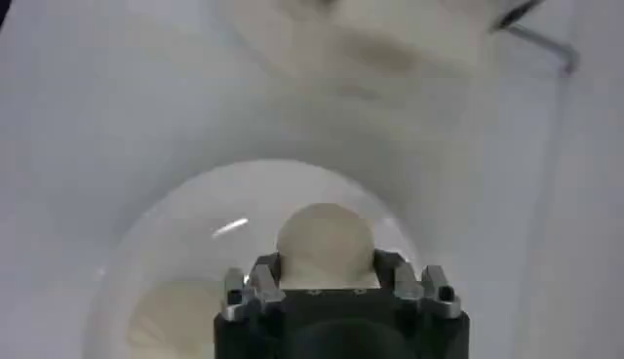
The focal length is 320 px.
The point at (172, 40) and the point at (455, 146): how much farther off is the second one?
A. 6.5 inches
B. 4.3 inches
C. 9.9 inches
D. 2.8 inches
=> D. 2.8 inches
